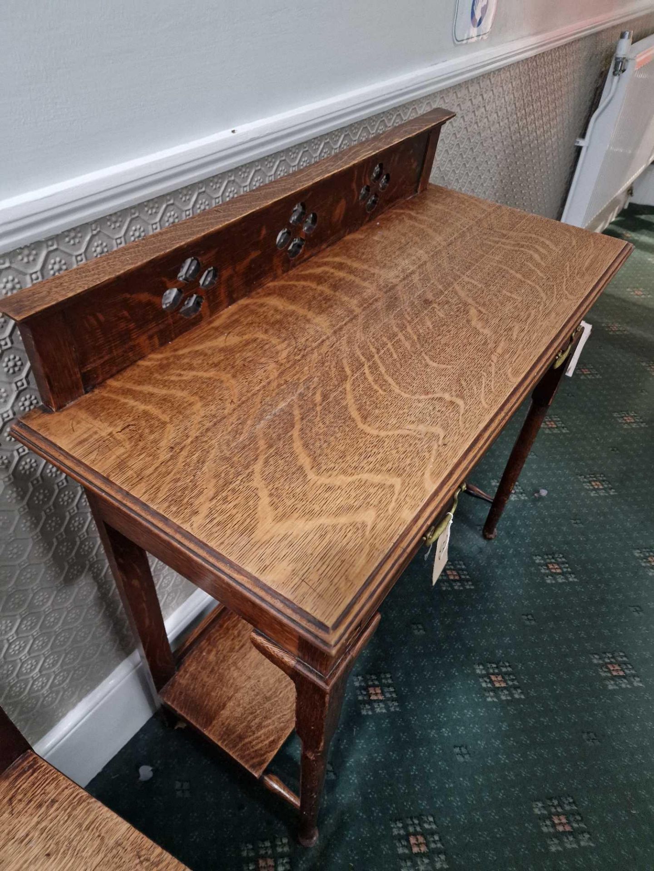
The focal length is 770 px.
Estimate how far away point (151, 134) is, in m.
0.83
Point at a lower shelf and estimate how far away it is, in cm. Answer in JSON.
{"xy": [235, 695], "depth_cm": 117.7}
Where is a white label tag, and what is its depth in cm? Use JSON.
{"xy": [441, 551], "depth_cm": 87.8}
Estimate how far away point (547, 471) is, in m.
1.72
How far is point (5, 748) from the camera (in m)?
0.80
